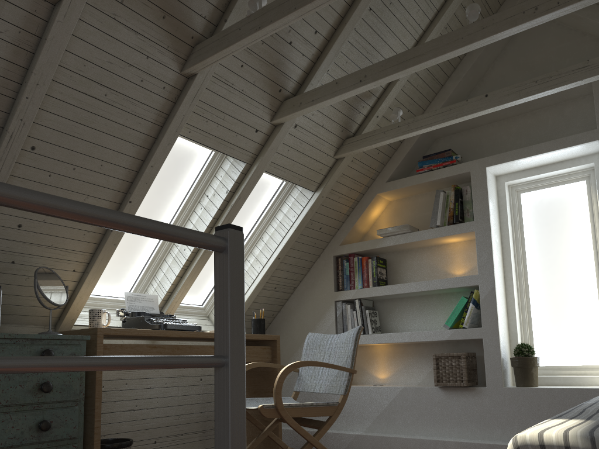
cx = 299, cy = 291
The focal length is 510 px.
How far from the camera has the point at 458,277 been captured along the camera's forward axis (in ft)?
10.4

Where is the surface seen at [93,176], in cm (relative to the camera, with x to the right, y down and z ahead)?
(-92, -51, 231)

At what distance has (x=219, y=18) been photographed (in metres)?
2.17

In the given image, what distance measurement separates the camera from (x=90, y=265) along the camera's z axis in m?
2.60

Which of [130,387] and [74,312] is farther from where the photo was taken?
[130,387]

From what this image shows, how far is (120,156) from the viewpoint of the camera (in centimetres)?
232

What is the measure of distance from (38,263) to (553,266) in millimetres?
2908

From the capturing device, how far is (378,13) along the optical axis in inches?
104

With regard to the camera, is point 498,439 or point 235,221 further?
point 235,221

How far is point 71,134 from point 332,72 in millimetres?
1369

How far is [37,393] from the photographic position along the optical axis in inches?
82.1

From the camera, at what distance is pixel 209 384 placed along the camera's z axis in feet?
11.8

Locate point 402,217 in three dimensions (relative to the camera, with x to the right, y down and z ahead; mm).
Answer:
(736, -529, 3669)

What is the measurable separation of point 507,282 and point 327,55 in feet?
5.66

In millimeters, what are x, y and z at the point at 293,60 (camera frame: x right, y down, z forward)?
(-27, -1136, 2530)

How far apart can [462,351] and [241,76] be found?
6.97ft

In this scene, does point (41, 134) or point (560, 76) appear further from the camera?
point (560, 76)

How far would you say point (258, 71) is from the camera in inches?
96.5

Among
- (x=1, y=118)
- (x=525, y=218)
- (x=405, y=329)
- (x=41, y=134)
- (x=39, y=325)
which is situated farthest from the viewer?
(x=405, y=329)

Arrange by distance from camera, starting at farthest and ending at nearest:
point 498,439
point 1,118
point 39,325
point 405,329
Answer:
1. point 405,329
2. point 498,439
3. point 39,325
4. point 1,118

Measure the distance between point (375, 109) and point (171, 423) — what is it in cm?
233

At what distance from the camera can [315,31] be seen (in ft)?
8.18

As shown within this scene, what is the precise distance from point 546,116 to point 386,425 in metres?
2.17
